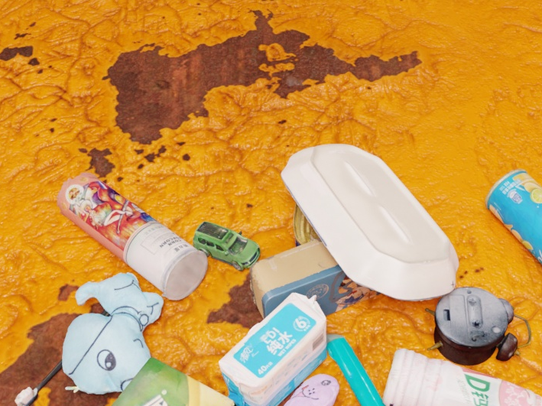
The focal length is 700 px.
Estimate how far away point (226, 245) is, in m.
0.891
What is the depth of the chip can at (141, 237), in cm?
90.0
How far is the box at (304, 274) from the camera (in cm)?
83.9
